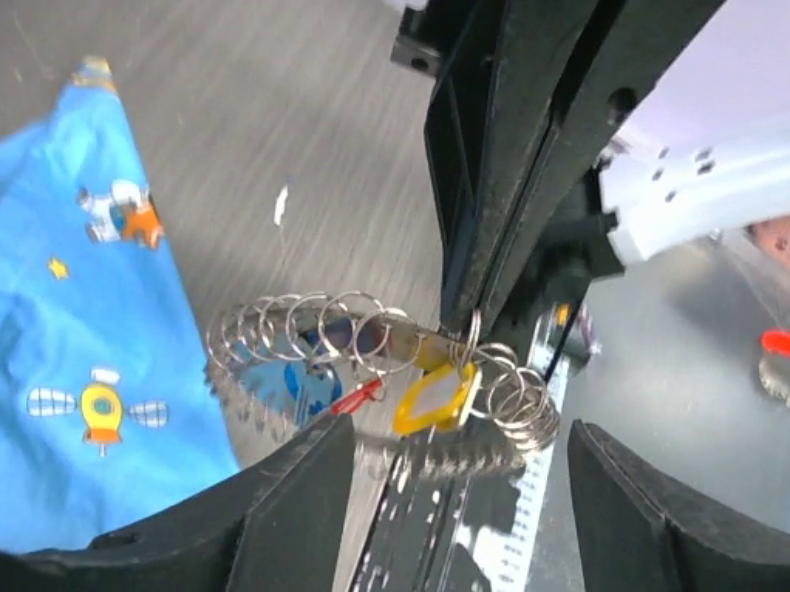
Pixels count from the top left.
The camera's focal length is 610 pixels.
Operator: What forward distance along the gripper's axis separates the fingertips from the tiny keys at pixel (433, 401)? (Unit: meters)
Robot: 0.035 meters.
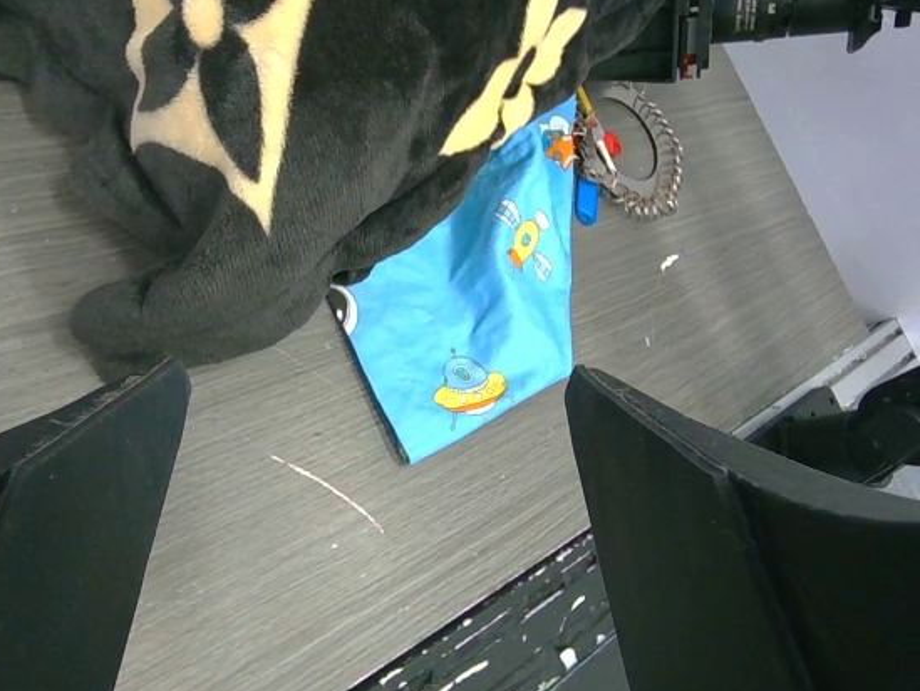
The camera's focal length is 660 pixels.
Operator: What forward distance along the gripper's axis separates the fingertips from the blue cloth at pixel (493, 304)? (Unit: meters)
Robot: 0.195 meters.
